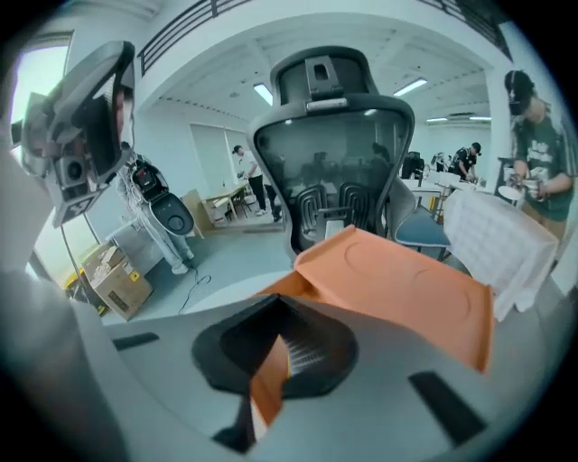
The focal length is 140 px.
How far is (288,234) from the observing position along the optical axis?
0.63 m

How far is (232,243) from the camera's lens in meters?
2.05

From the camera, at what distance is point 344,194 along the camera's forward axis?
1.573 feet

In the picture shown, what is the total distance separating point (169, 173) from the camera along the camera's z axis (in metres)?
1.98

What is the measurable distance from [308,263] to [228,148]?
4.64 metres

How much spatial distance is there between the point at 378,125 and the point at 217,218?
301.6 cm

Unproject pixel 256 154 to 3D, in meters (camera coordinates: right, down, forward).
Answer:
(-0.090, -0.262, 0.429)

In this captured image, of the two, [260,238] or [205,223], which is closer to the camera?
[260,238]

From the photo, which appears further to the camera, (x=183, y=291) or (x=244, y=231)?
(x=244, y=231)

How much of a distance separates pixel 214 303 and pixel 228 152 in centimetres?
456.9

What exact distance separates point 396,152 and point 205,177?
3594 mm

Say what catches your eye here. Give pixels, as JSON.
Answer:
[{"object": "box", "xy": [397, 285]}]

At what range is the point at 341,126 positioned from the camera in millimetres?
287

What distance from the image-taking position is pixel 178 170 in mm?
2149

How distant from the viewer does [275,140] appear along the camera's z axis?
371mm

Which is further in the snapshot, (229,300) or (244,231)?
(244,231)

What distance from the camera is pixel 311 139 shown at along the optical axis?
34.4 centimetres

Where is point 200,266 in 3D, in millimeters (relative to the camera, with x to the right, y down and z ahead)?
(-1115, 484, 1659)
